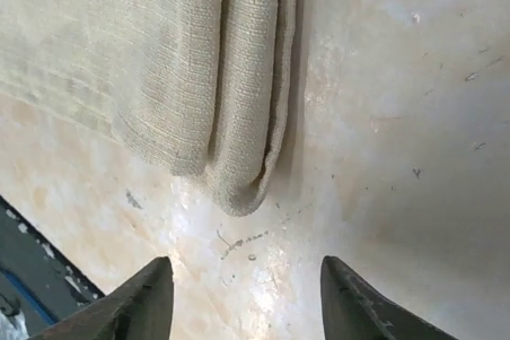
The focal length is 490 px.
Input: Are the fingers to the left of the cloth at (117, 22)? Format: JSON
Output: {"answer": false}
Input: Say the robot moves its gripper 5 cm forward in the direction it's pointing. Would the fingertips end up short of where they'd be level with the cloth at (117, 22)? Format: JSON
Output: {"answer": true}
